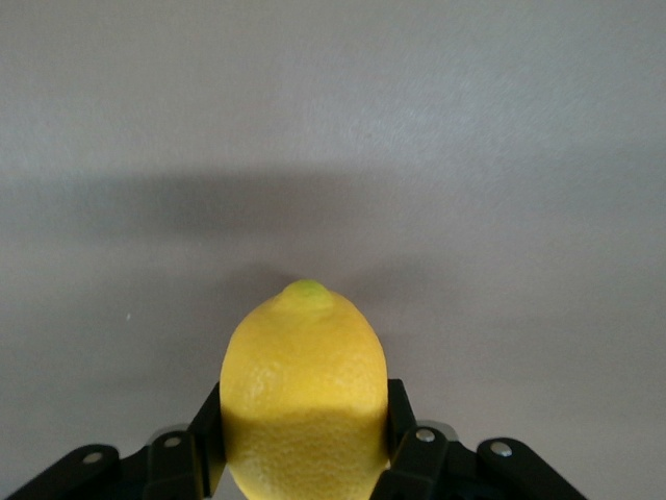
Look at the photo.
[INFO] the spot at x=433, y=154 depth from viewpoint: 0.184 m.
[INFO] the lemon near x=304, y=401 depth from viewpoint: 0.125 m.
[INFO] the spot at x=314, y=471 depth from viewpoint: 0.122 m.
